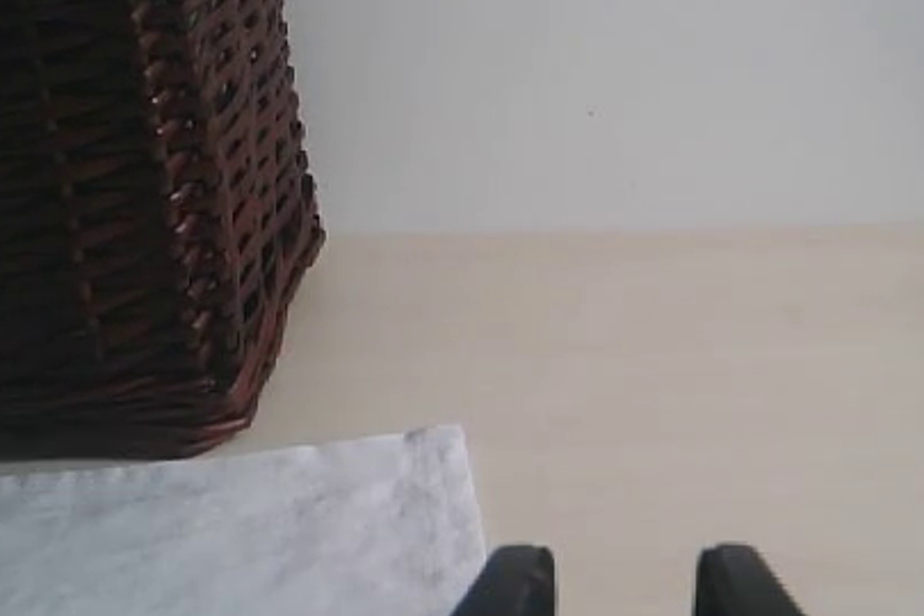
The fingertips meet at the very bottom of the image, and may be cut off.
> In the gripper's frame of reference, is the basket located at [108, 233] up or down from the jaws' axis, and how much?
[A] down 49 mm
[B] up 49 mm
A
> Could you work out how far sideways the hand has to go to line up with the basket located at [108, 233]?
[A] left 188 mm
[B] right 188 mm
A
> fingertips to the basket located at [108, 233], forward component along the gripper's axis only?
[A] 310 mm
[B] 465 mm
A
